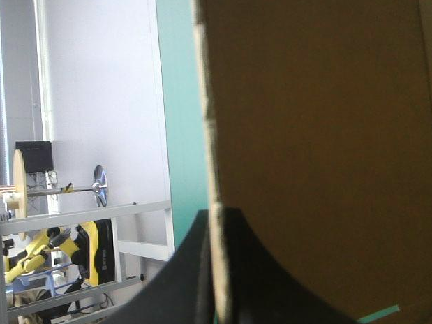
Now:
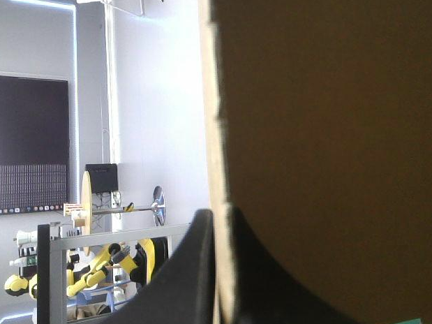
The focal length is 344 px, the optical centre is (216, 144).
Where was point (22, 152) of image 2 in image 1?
out of view
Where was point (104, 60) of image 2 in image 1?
[32, 27]
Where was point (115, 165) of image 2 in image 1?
[49, 142]
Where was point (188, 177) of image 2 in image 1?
[133, 156]
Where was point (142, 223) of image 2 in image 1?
[82, 204]
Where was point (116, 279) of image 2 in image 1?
[56, 262]
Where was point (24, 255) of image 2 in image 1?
out of view
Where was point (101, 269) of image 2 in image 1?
[40, 254]
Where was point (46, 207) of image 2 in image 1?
out of view
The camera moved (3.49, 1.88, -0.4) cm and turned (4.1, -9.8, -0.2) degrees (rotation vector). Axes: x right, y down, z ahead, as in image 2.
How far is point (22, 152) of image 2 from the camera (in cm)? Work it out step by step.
Same point in image 1: out of view, so can't triangulate
Depth by eye ≈ 389.7 cm
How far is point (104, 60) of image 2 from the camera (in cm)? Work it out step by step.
Same point in image 1: (32, 27)
Lens distortion: small
Without the rotation = (32, 27) rotated by (-4.1, 9.8, 0.2) degrees = (105, 61)
Parallax in x = 105 - 104 = 1 px, too small to triangulate
Depth by eye ≈ 439.0 cm
